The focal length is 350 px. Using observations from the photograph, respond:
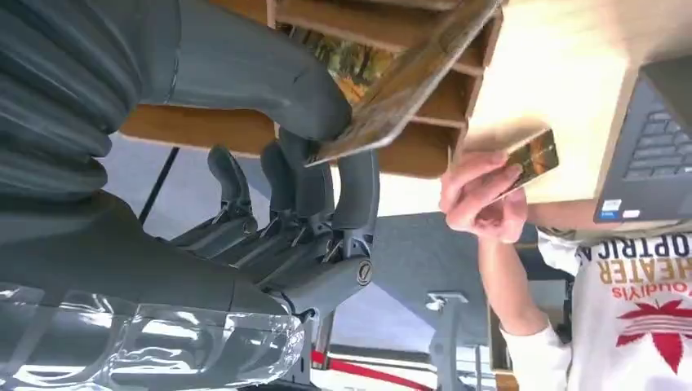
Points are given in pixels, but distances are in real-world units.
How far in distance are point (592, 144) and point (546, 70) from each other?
0.118 metres

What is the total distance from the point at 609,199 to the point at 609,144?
9.2cm

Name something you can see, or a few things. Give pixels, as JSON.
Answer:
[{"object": "card", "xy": [409, 77]}]

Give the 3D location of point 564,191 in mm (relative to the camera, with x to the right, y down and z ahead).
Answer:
(261, -8, 419)

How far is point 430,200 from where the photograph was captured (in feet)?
1.546

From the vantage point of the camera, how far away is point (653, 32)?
0.792ft

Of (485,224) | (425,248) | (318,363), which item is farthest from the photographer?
(425,248)

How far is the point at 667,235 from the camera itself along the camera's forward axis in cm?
63.1

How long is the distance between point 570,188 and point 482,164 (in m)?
0.152

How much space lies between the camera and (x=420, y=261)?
107.69 inches

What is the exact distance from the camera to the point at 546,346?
58.9 centimetres

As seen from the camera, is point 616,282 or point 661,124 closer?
point 661,124

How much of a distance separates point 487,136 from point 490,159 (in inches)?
1.24

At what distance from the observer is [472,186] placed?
35.6 cm

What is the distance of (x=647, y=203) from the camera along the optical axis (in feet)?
1.301

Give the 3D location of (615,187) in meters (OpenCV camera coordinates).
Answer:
(0.294, -0.012, 0.382)

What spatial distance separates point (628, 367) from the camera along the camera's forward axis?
571 millimetres

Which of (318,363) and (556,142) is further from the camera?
(318,363)
